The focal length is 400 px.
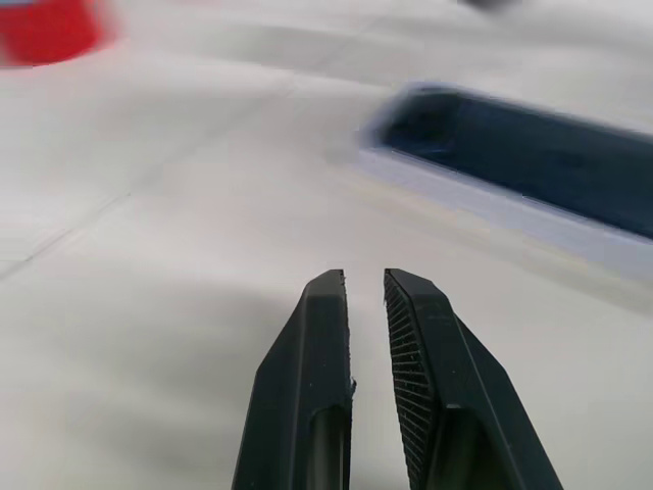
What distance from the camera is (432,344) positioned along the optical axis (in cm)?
6.6

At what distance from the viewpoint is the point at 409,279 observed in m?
0.086

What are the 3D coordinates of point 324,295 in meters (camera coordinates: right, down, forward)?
(0.000, 0.009, 0.076)

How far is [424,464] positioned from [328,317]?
2.8 cm

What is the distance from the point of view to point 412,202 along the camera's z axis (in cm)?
18.6

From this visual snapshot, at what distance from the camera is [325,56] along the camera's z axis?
308 mm

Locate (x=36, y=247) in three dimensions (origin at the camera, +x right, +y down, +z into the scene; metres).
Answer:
(-0.144, 0.001, 0.198)

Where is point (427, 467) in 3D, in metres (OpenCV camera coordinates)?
(0.016, 0.035, 0.064)

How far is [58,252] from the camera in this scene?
0.195 metres

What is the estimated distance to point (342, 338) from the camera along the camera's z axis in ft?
0.218

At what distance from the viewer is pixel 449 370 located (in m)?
0.062

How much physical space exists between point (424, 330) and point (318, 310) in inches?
0.74

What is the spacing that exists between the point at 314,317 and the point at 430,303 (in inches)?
0.85

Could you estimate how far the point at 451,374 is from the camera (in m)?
0.062

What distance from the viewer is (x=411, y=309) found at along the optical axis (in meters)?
0.074
